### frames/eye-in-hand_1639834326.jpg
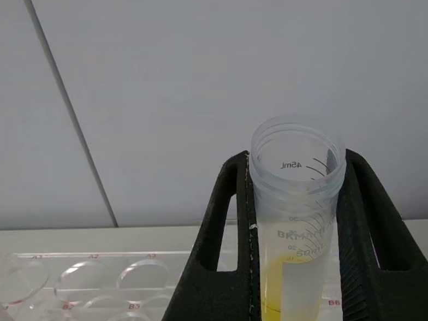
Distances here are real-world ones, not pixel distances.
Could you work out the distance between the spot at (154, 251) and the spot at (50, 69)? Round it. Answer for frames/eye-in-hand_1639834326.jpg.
17 cm
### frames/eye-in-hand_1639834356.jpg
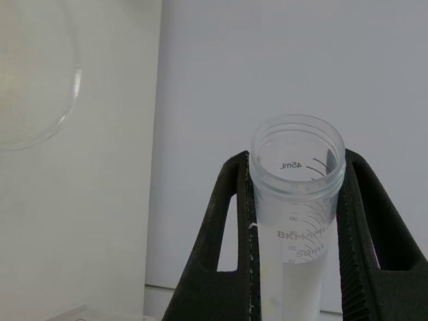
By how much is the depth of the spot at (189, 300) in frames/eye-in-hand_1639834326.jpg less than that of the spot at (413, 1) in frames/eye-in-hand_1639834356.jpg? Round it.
23 cm
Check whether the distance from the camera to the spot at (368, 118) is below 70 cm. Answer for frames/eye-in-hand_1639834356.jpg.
yep
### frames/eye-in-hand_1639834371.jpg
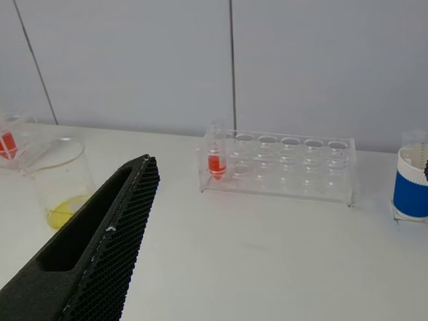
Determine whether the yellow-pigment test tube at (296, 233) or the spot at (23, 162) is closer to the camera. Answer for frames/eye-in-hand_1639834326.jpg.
the yellow-pigment test tube at (296, 233)
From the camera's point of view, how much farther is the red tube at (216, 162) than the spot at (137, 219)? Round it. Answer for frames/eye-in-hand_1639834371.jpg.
44 cm
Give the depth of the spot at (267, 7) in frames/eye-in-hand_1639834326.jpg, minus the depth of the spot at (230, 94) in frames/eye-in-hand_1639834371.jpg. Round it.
-43 cm
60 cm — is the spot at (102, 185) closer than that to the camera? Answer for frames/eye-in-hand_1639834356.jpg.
yep
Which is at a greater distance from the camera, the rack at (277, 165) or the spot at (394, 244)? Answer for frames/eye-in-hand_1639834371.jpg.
the rack at (277, 165)
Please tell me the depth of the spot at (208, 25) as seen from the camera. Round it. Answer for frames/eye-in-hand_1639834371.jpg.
62 cm
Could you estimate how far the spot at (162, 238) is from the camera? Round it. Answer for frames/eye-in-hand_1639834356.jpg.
43 cm
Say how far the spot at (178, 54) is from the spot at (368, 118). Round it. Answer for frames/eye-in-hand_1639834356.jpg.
23 cm
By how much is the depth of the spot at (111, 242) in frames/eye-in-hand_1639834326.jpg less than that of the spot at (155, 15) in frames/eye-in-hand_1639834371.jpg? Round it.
30 cm
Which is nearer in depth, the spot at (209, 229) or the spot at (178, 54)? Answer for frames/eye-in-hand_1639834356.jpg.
the spot at (209, 229)
